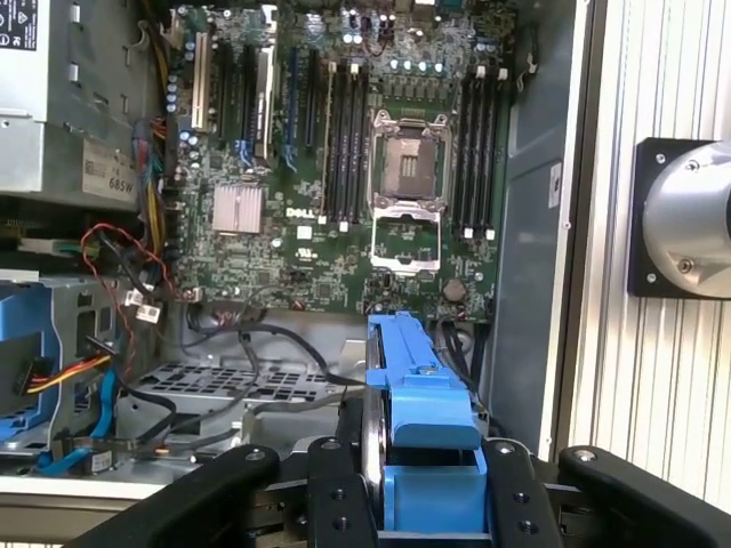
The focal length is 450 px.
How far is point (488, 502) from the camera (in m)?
0.097
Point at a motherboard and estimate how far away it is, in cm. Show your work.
Pixel: (338, 130)
Edges: (169, 140), (505, 162)
Size in the image = sqrt((505 - 169)^2 + (162 - 140)^2) = 337 px
Real size: about 31.9 cm
Depth = focal length * real size / size in the image = 450 * 31.9 / 337 = 42.6 cm
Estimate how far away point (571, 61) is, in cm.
28.6
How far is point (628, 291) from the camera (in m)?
0.469
